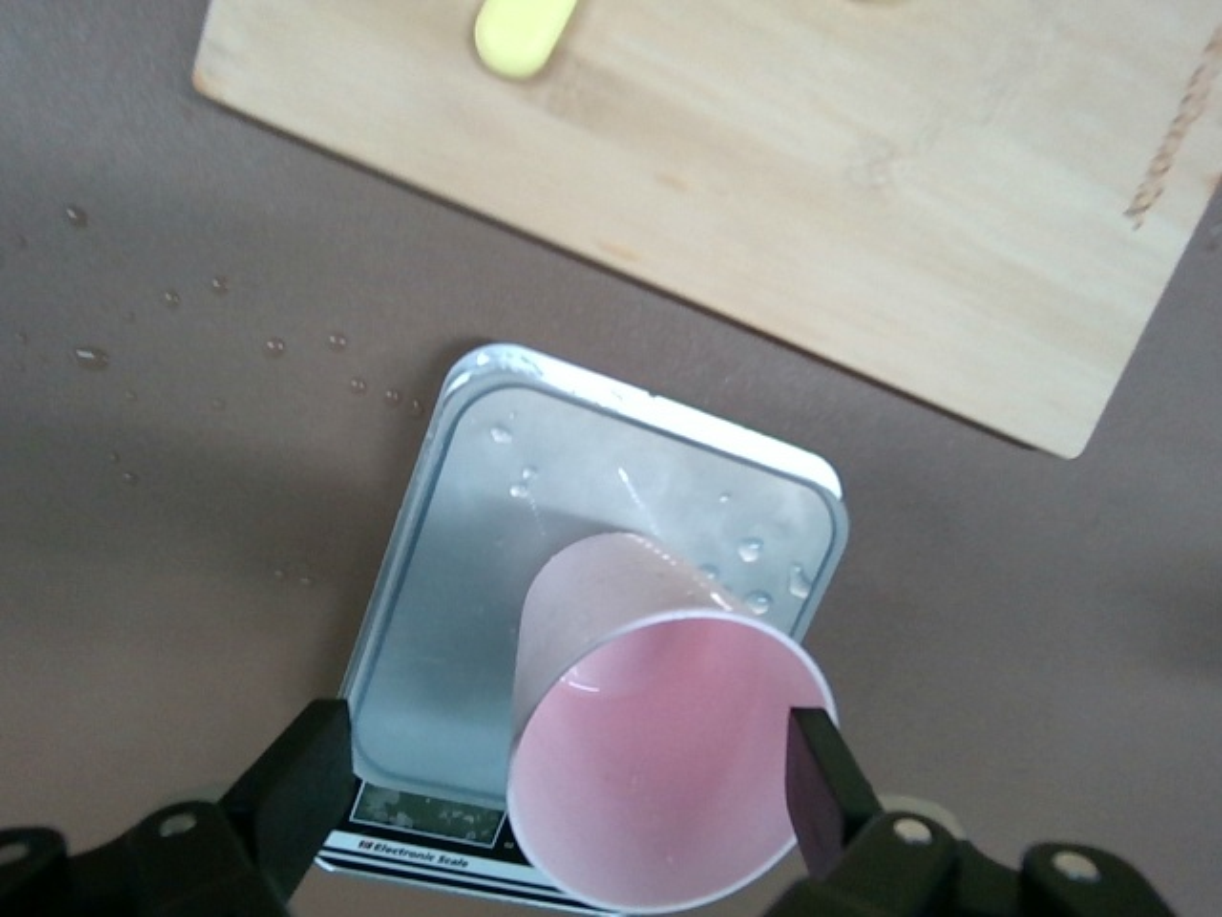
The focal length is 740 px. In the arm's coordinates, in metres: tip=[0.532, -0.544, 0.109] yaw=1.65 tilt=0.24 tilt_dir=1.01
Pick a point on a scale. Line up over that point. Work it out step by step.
Scale: pixel (459, 574)
Where the gripper would land: (528, 565)
Offset right in the picture ≈ -0.024 m
Offset up in the picture ≈ 0.013 m
Picture right, in the arm's axes = (cos(yaw), sin(yaw)) = (cos(1.65), sin(1.65)) = (-0.079, 0.997)
Picture up, in the arm's axes = (-sin(yaw), cos(yaw)) = (-0.997, -0.079)
Move = offset right · picture right + offset up · picture up = -0.024 · (-0.079, 0.997) + 0.013 · (-0.997, -0.079) = (-0.011, -0.025) m
New position = tip + move = (0.532, -0.544) + (-0.011, -0.025) = (0.521, -0.569) m
Length of the move = √((-0.011)² + (-0.025)²) = 0.027 m
Lined up before the move (within 0.02 m)? 0.027 ≥ 0.02, so no
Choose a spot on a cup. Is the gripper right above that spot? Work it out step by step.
Cup: pixel (659, 765)
Where the gripper would land: (528, 565)
Offset right in the picture ≈ 0.028 m
Offset up in the picture ≈ -0.029 m
Picture right, in the arm's axes = (cos(yaw), sin(yaw)) = (cos(1.65), sin(1.65)) = (-0.079, 0.997)
Picture up, in the arm's axes = (-sin(yaw), cos(yaw)) = (-0.997, -0.079)
Move = offset right · picture right + offset up · picture up = 0.028 · (-0.079, 0.997) + (-0.029) · (-0.997, -0.079) = (0.027, 0.030) m
New position = tip + move = (0.532, -0.544) + (0.027, 0.030) = (0.559, -0.514) m
Length of the move = √(0.027² + 0.030²) = 0.040 m
Lined up (within 0.02 m)? 0.040 ≥ 0.02, so no
